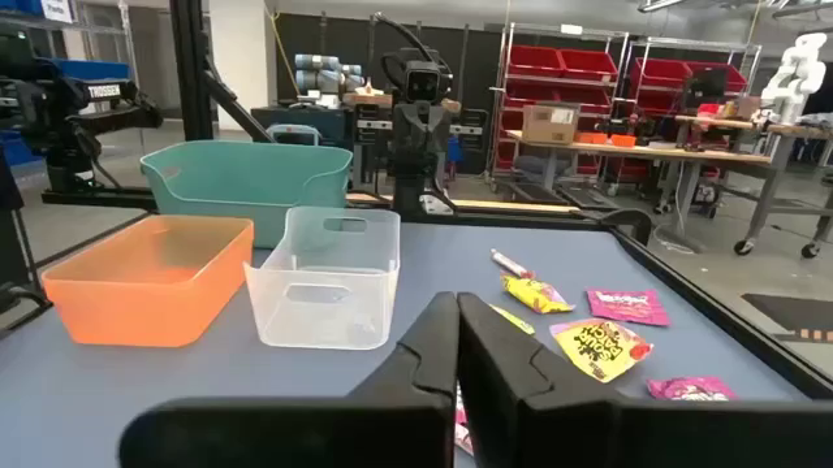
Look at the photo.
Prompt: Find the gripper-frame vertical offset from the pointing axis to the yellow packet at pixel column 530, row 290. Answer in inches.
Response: down by 6.9

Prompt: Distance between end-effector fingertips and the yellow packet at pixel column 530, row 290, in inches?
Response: 15.8

